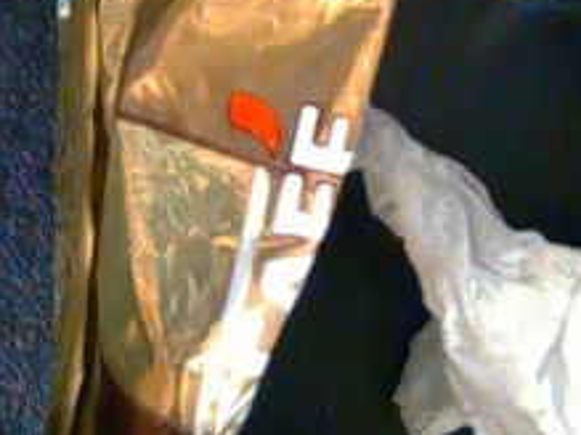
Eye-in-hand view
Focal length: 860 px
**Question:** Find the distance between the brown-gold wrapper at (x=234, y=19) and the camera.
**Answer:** 3 in

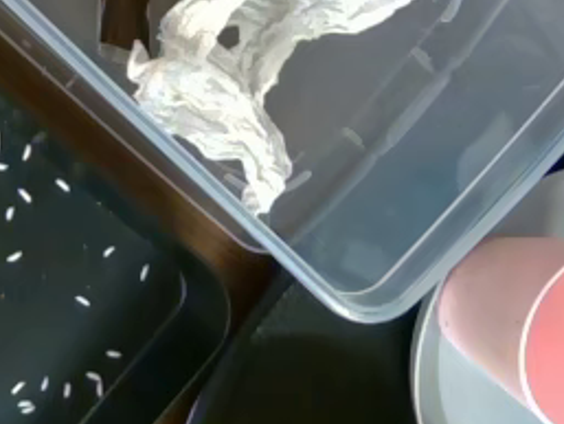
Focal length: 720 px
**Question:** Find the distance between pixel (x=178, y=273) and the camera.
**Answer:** 12 in

